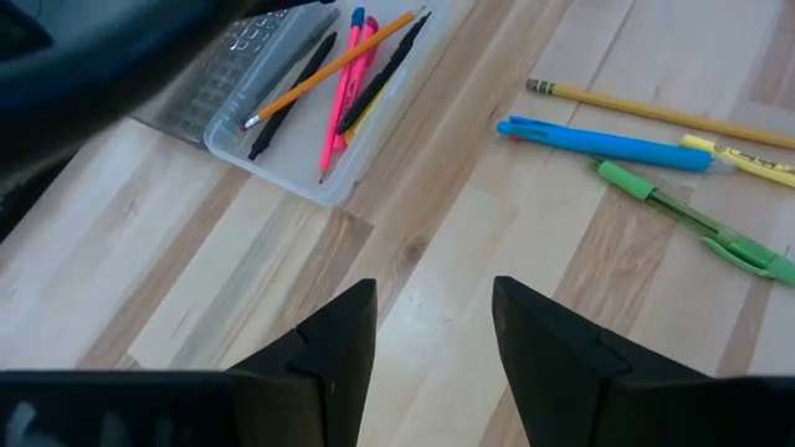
> quick check: the pencil near (539, 86) left or right of the tool tip
Right.
> Which gripper-frame move puts the fingers right at the blue pen near (598, 144), in cm? No need to be exact.
Right 12 centimetres, up 2 centimetres and forward 18 centimetres.
> What is the full left/right, up/down, forward/back move of the jaws toward the black pen near (261, 144), in cm? No need to be exact.
Left 13 centimetres, up 0 centimetres and forward 26 centimetres.
> Compute the lateral displacement of the green pen near (760, 261) from the center of the fingertips. Report lengths in cm. No need to be exact.
Right 19 centimetres.
> Advance the TCP 42 centimetres along its approach direction: would it remain short of the pencil near (539, 86)?
No.
> what depth is the green pen near (760, 261) at
Report lengths in cm. No need to be exact.
22 centimetres.
